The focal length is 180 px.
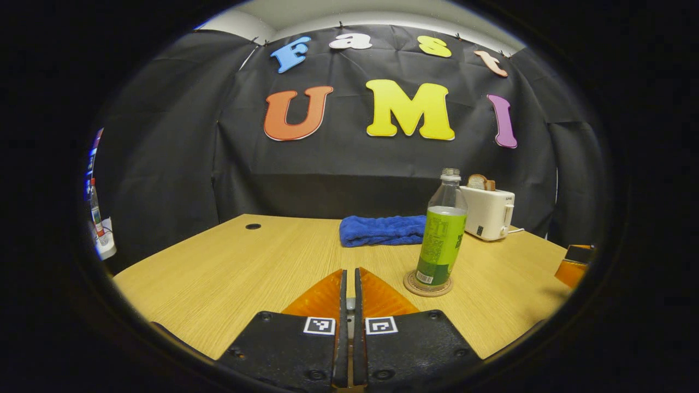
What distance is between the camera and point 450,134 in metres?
0.536

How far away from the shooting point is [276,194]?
648 millimetres

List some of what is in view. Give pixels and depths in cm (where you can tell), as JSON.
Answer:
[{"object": "wooden table", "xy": [230, 279], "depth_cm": 22.3}, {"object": "round coaster", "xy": [428, 292], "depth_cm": 21.4}, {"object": "water bottle", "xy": [441, 230]}]

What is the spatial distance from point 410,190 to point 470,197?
214 mm

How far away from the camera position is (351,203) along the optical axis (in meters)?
0.625

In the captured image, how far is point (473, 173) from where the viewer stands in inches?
21.19

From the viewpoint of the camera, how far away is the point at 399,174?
0.583m

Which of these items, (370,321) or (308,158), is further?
(308,158)

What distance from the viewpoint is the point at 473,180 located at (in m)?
0.457

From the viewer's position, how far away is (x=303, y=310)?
81mm

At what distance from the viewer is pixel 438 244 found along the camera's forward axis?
202 mm

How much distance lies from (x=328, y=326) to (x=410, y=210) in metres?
0.592

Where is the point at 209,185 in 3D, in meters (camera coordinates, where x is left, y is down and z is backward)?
(0.641, -0.079, -0.610)

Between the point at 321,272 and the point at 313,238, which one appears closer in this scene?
the point at 321,272

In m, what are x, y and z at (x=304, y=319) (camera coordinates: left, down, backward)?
(0.022, 0.068, -0.066)

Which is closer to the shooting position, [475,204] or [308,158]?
[475,204]

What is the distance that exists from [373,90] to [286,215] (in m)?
0.674

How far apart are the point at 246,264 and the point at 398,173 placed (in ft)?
1.787
